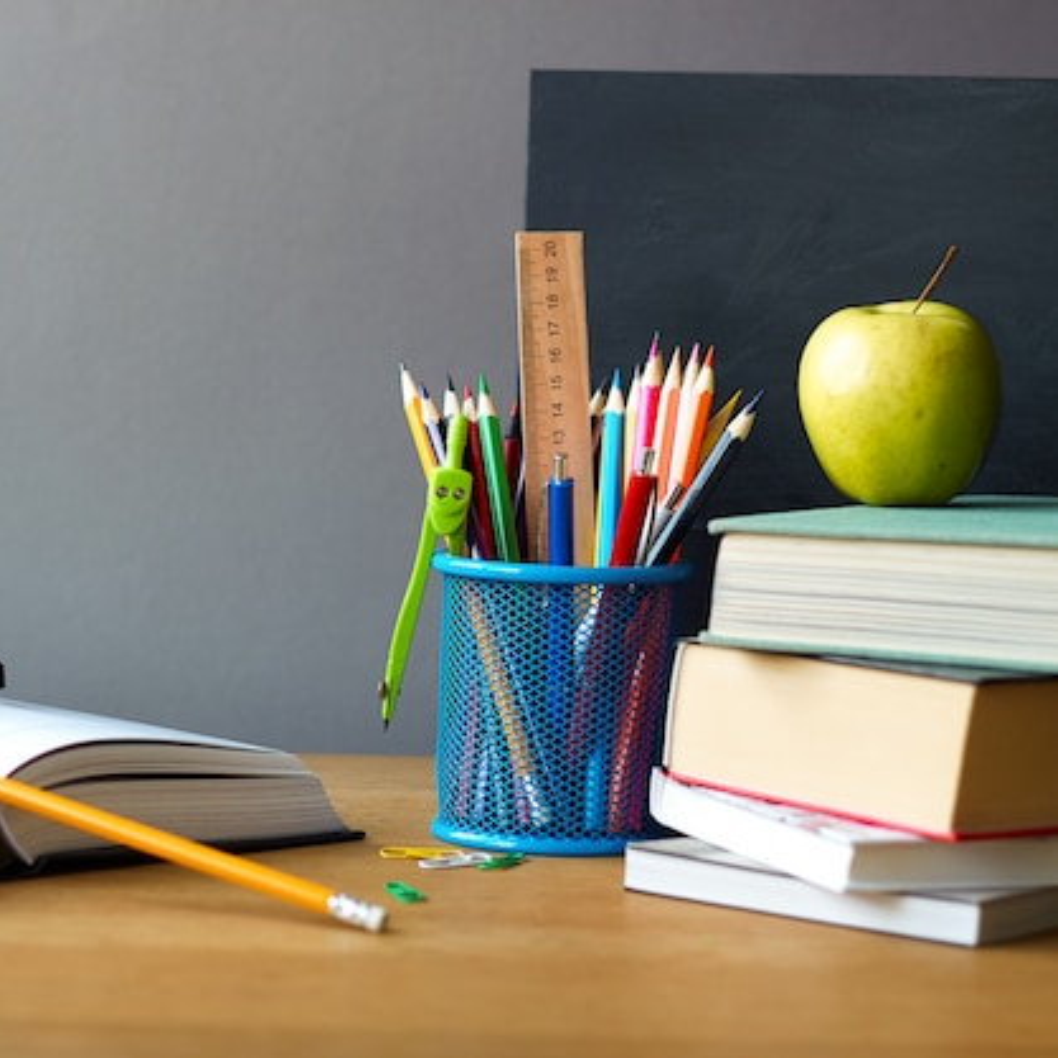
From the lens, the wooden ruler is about 987 mm away.
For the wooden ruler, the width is 22 mm.
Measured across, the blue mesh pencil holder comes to 95 mm.
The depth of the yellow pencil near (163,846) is 853 mm.
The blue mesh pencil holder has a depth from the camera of 956 mm.
